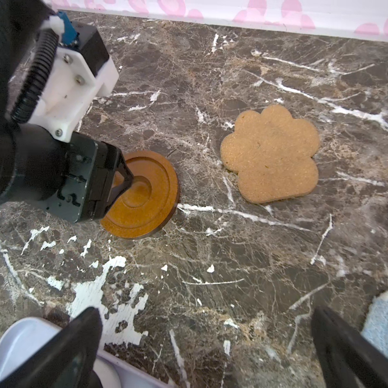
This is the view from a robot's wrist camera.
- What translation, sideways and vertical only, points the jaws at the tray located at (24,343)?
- 195 millimetres left and 156 millimetres down
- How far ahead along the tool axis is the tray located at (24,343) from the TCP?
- 84 millimetres
